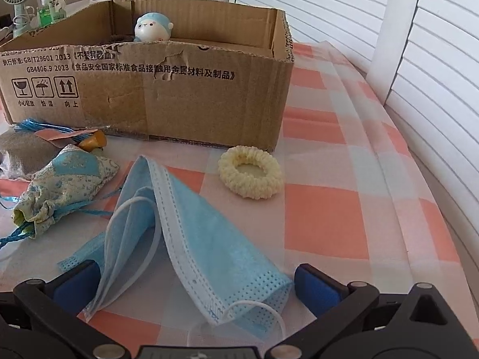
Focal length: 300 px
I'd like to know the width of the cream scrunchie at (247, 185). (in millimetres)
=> 46 mm.
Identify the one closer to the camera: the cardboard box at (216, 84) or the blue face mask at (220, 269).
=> The blue face mask.
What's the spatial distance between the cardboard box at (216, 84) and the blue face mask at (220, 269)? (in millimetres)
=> 125 mm.
